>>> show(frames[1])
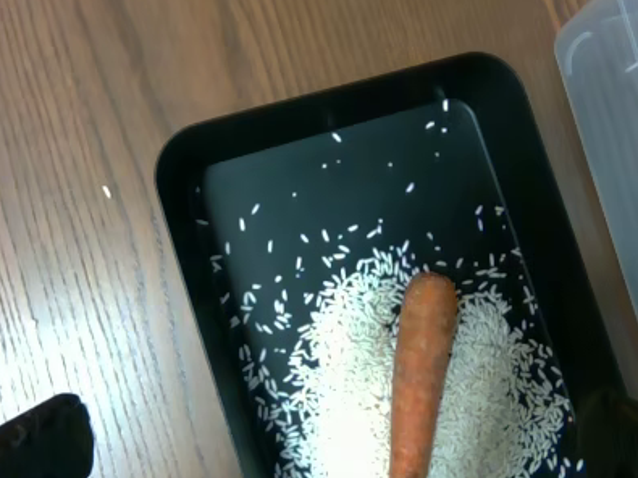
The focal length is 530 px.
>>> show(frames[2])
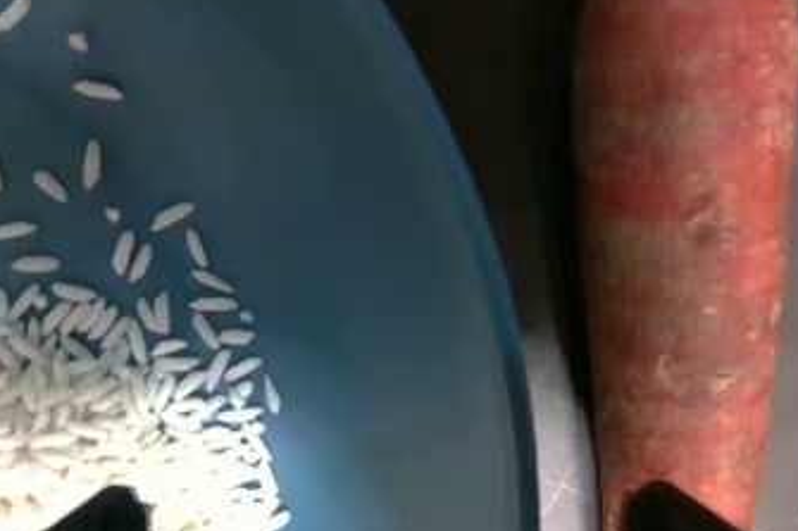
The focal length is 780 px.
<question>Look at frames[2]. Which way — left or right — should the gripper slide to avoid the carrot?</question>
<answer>left</answer>
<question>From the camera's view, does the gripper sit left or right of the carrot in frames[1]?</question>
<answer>left</answer>
